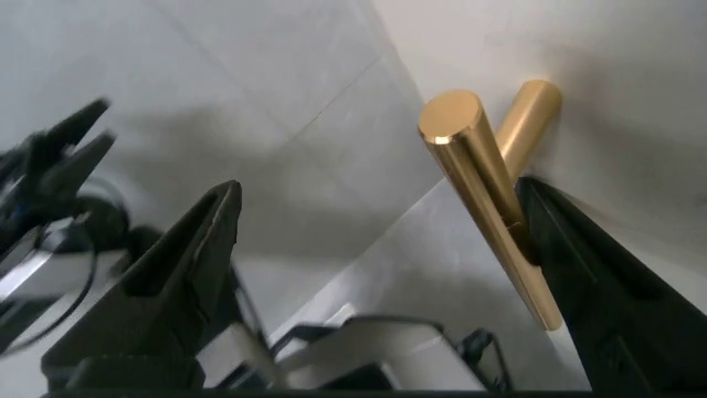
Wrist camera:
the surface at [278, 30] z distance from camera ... 52.2 centimeters
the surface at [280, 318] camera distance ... 91.1 centimeters
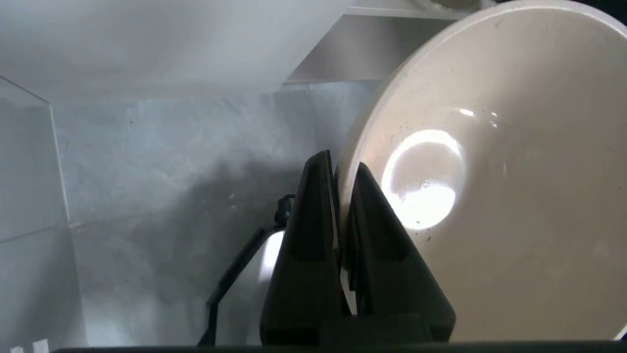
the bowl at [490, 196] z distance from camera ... 17.6 centimeters
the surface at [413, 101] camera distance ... 14.8 centimeters
